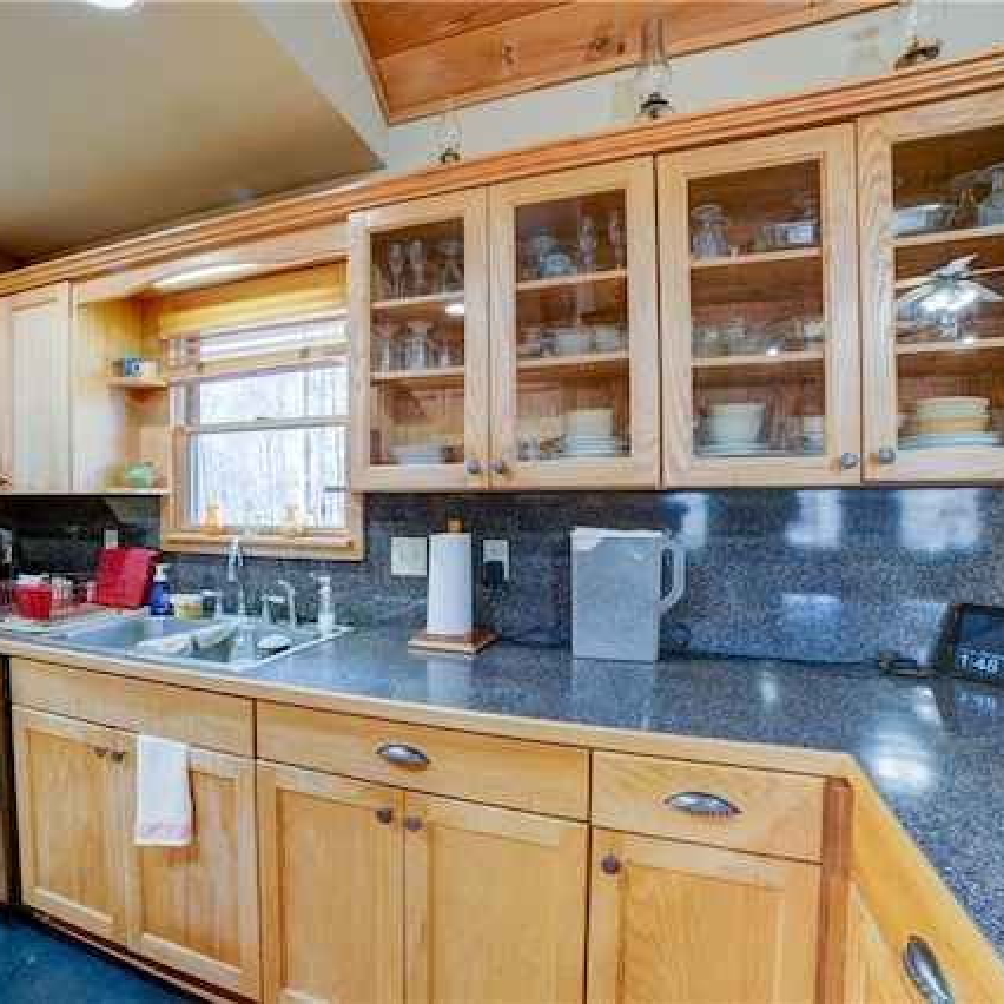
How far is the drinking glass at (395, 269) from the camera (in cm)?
168.7
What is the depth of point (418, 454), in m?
1.664
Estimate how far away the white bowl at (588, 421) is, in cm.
148.7
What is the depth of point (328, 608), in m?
1.845
